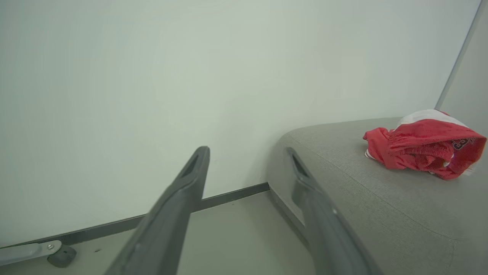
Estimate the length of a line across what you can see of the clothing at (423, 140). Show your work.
Physical size ≈ 13.8 cm
Edges: (418, 170), (430, 109)
Size in the image = √((430 - 418)² + (170 - 109)²) = 62 px
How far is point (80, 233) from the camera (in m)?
0.556
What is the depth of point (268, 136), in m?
0.735
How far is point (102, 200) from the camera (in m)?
0.549
